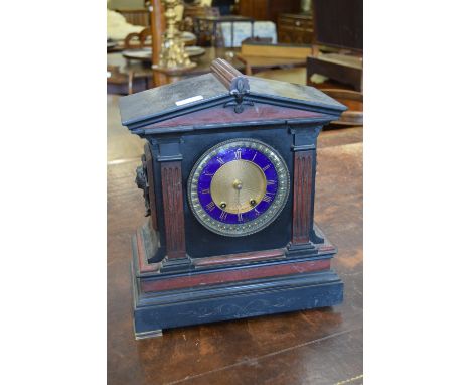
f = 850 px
Tip to tip, the red marble column at x=173, y=209 measures about 0.15 meters.
The red marble column at x=173, y=209 has a width of 0.03 meters.
Physically, the black slate clock case is about 0.41 meters in length.
Measured from the camera, the black slate clock case is 1.39 meters away.
